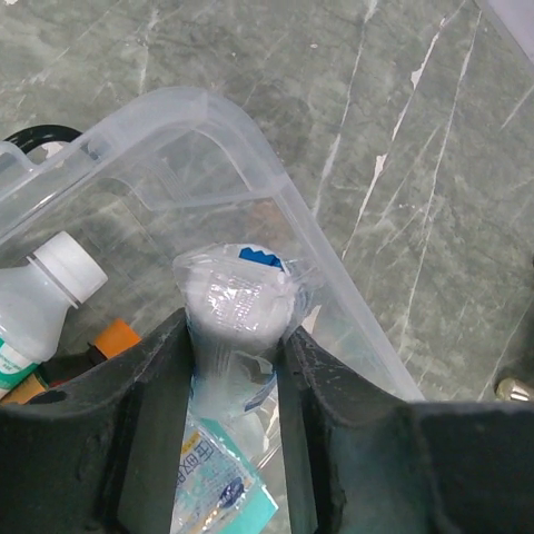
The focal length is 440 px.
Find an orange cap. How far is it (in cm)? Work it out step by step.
Position in the image: (118, 336)
Edges: (102, 354), (129, 327)
Size in the image = sqrt((129 - 102)^2 + (354 - 327)^2) = 38 px
True size: about 1.6 cm
Distance = focal length * true size / size in the image = 440 * 1.6 / 38 = 18.5 cm
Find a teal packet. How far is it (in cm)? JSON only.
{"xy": [223, 495], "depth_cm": 21.2}
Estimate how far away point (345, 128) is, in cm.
28.6
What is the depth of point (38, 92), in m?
0.198
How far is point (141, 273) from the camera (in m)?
0.228
